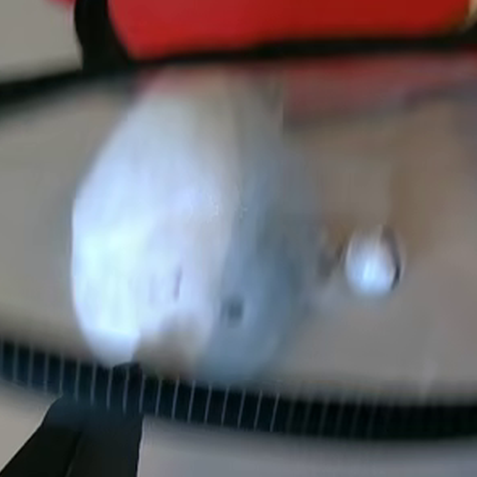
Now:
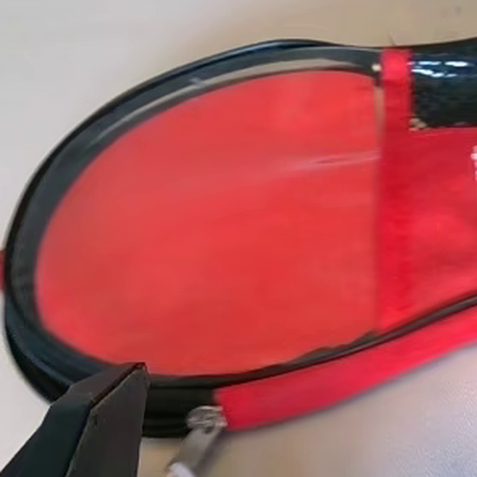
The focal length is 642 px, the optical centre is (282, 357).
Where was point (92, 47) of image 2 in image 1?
out of view
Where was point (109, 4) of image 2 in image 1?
out of view
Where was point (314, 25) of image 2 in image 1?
out of view
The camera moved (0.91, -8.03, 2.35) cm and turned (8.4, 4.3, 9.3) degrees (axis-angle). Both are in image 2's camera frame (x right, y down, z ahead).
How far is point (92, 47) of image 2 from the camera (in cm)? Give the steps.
Same point in image 1: out of view, so can't triangulate
Depth by eye ≈ 32.6 cm
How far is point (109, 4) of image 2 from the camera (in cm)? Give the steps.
Same point in image 1: out of view, so can't triangulate
Depth by eye ≈ 34.3 cm
